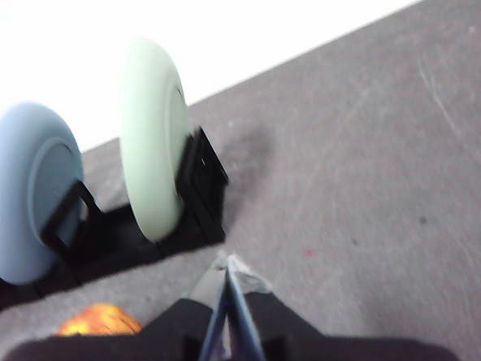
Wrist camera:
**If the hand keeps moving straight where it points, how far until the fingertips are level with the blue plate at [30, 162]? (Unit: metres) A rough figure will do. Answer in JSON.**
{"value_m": 0.23}

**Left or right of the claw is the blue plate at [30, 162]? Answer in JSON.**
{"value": "left"}

